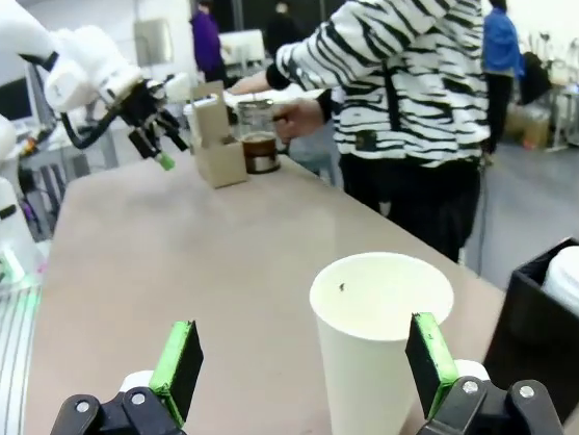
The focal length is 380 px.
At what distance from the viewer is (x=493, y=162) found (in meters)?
3.490

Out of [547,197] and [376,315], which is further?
[547,197]

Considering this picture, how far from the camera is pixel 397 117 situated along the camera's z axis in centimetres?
65.1

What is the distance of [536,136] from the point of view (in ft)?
12.652

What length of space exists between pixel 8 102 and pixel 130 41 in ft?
12.014

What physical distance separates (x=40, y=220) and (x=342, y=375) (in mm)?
2464

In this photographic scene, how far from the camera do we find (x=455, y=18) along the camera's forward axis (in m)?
0.557

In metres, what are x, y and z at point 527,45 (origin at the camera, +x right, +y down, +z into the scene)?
(3.432, -2.498, 4.291)

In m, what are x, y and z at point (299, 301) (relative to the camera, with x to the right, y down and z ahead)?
(0.013, 0.107, 0.475)

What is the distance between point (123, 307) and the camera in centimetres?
48.2

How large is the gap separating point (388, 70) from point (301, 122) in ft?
0.939

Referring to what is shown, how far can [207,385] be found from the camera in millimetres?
359

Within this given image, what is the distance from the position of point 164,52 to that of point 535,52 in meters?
5.884

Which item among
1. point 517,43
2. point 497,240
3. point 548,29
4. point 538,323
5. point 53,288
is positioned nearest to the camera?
point 538,323

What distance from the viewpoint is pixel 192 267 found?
0.562m

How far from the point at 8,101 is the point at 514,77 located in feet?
14.566

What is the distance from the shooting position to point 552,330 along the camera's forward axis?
232 millimetres

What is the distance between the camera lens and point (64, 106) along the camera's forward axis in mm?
633

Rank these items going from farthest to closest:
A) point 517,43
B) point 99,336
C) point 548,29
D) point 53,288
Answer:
1. point 548,29
2. point 517,43
3. point 53,288
4. point 99,336

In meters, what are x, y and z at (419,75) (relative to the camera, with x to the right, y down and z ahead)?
(0.229, -0.250, 0.608)

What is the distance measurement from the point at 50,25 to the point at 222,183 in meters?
6.286

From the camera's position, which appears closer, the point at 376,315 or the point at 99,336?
the point at 376,315

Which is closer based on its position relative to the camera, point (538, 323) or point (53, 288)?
point (538, 323)
